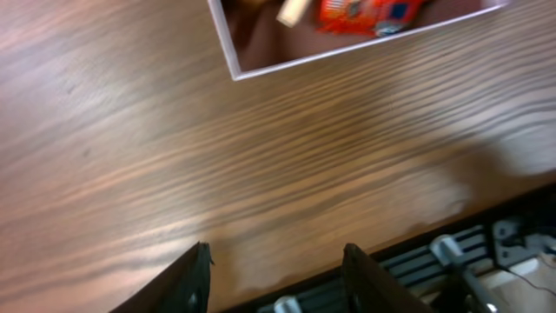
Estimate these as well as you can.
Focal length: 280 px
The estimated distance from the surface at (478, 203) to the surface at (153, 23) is 41 cm.
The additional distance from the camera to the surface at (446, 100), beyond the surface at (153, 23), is 4 cm.
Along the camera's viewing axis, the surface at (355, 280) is 8 cm out.
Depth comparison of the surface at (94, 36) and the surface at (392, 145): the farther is the surface at (392, 145).
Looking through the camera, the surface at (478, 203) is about 34 cm away.
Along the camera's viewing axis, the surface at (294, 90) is 28 cm out.
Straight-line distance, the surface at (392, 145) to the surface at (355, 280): 25 cm.
